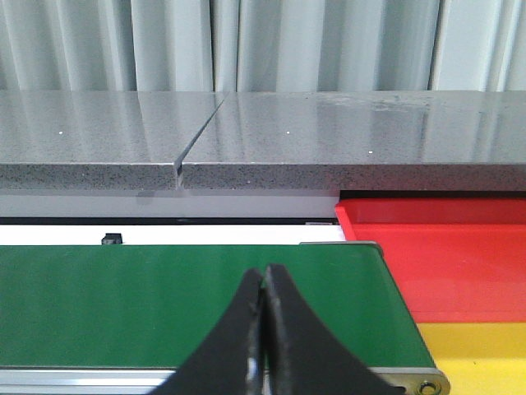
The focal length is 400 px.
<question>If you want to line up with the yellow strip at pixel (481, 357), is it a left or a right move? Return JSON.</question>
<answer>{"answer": "right"}</answer>
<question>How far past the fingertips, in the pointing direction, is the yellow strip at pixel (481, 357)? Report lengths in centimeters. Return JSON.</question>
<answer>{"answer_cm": 17.5}</answer>
